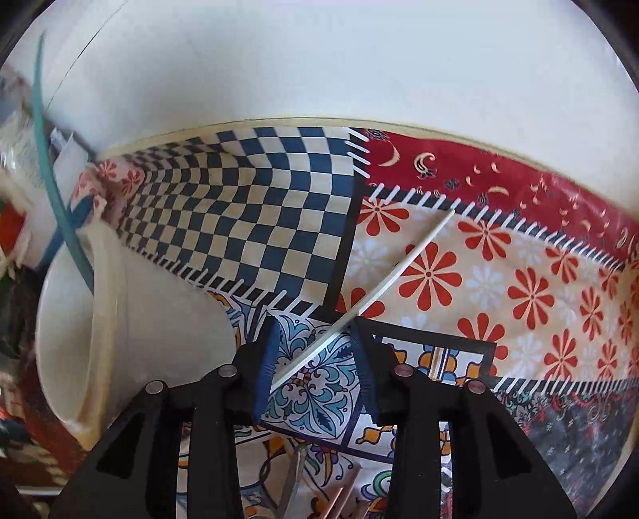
Q: distance between the spot at pixel (x=491, y=314) and the bench located at (x=499, y=280)? Give it in centimeters. Round it. -> 2
Measure the straight-line distance from the thin white plastic stick located at (x=383, y=288) to the spot at pixel (x=347, y=68). Give it in centimeters. Round it. -> 12
Determine whether the thin white plastic stick located at (x=383, y=288) is located at a distance greater than 29 cm from the camera. Reply YES or NO. -> NO.
which is nearer, the spot at pixel (x=347, y=68) or the spot at pixel (x=304, y=396) -> spot at pixel (x=347, y=68)
